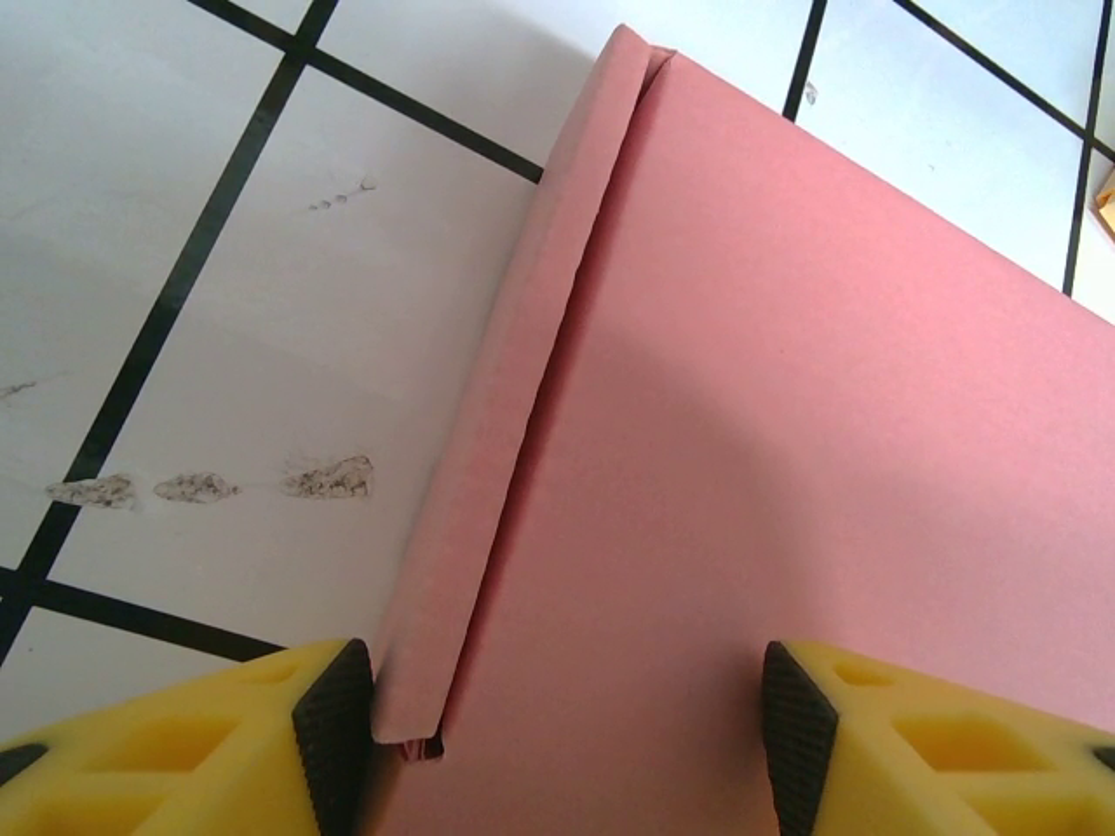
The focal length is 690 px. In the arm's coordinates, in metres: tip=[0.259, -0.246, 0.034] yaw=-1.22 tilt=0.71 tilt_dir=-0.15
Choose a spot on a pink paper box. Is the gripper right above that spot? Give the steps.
Pink paper box: pixel (772, 408)
Going straight down, the gripper lands at: (564, 672)
Gap right in the image: about 0.028 m
Gap up in the image: about 0.037 m
Image right, in the arm's axes = (cos(yaw), sin(yaw)) = (cos(-1.22), sin(-1.22)) = (0.344, -0.939)
Image up, in the arm's axes = (-sin(yaw), cos(yaw)) = (0.939, 0.344)
Move = gap right * image right + gap up * image up = 0.028 * (0.344, -0.939) + 0.037 * (0.939, 0.344) = (0.044, -0.014) m
Goal = tip + move = (0.259, -0.246) + (0.044, -0.014) = (0.303, -0.260) m
Distance to move = sqrt(0.044^2 + (-0.014)^2) = 0.046 m
Lined up (within 0.02 m)? 0.046 >= 0.02, so no
